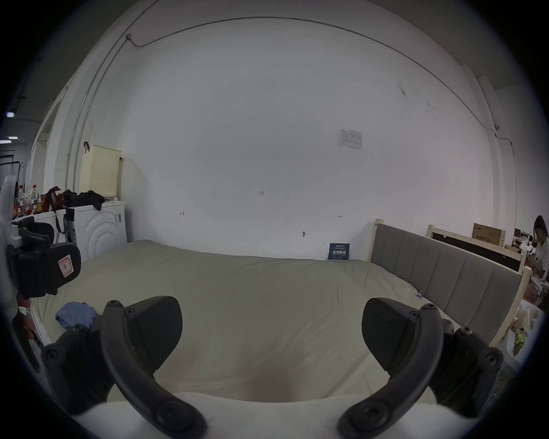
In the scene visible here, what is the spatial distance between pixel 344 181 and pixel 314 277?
754mm

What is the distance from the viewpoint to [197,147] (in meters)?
1.109

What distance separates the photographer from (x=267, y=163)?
3.736 feet

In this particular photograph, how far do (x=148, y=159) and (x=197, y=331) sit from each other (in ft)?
4.747

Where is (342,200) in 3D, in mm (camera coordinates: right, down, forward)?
(522, -147, 1180)

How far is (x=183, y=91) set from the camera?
1017 mm

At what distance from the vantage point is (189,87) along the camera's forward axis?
101.4 cm

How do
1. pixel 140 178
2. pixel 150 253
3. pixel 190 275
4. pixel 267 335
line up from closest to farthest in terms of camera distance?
1. pixel 267 335
2. pixel 190 275
3. pixel 150 253
4. pixel 140 178

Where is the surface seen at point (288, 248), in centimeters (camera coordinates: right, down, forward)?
(10.2, 22.0, 121.9)

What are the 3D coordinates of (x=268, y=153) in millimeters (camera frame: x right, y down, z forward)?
(-48, -490, 1128)

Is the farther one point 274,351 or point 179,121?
point 179,121

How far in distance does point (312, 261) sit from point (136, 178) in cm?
170.0

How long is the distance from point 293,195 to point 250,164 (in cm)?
39.0

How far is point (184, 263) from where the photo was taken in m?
0.874

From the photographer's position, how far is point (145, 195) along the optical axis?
3.775 ft

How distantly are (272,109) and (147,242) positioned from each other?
1.486m

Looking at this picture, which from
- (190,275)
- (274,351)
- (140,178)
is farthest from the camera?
(140,178)

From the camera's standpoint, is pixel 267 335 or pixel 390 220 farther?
pixel 390 220

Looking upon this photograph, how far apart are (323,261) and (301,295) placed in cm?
50.2

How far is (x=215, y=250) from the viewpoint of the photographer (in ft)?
3.974

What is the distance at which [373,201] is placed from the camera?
1.182 m

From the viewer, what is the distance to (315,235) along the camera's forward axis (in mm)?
1210
